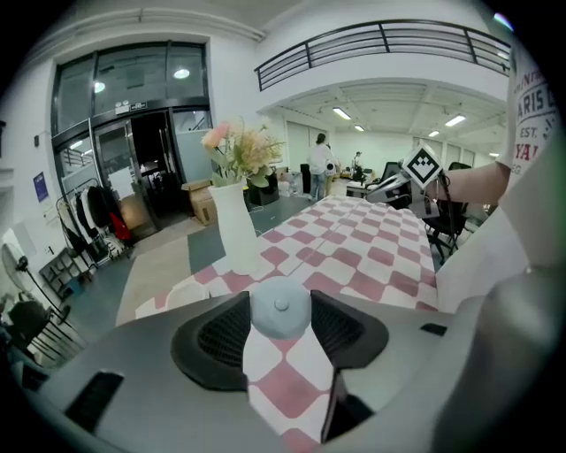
[INFO] direct distance point x=185, y=172–the small round pale tape measure near x=280, y=309: 3.29 meters
[INFO] straight-line distance point x=181, y=264 to point x=294, y=172: 3.55 meters
[INFO] farther from camera (point x=385, y=302 vs point x=185, y=172): Point x=185, y=172
[INFO] further back: point x=294, y=172 or the small round pale tape measure near x=280, y=309: Point x=294, y=172
[INFO] deeper object, point x=188, y=246 vs point x=393, y=219: Point x=188, y=246
[INFO] point x=393, y=219 to point x=385, y=302 straight line: 0.47 meters
[INFO] point x=259, y=229 distance to camera: 2.12 meters
[INFO] point x=181, y=264 range from camera: 1.42 meters
